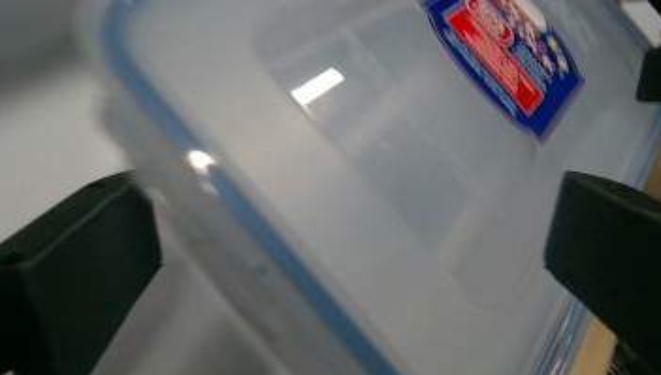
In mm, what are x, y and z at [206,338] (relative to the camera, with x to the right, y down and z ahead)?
(-38, 47, 124)

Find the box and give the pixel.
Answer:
[349, 176]

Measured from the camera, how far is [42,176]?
0.121m

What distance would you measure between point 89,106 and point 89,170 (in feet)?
0.075

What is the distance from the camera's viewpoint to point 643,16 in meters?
0.382

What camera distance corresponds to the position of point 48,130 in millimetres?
127

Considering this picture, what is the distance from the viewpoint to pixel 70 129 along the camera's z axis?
13.0 centimetres

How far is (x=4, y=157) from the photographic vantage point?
11.9cm

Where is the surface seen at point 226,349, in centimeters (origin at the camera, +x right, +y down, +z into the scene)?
(-3.2, 5.1, 12.6)

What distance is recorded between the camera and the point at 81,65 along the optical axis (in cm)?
13.8

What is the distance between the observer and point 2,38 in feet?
0.428

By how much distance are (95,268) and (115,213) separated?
0.43 inches

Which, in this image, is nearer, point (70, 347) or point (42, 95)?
point (70, 347)

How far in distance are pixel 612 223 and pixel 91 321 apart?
0.095 meters

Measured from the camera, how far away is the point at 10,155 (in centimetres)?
12.0

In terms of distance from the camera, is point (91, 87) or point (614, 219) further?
point (91, 87)
